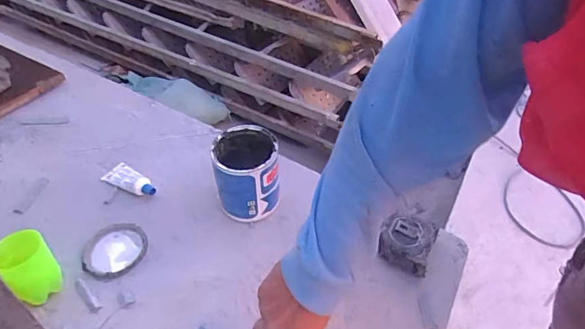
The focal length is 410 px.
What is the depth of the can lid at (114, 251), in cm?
61.0
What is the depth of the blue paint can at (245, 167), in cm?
66.0
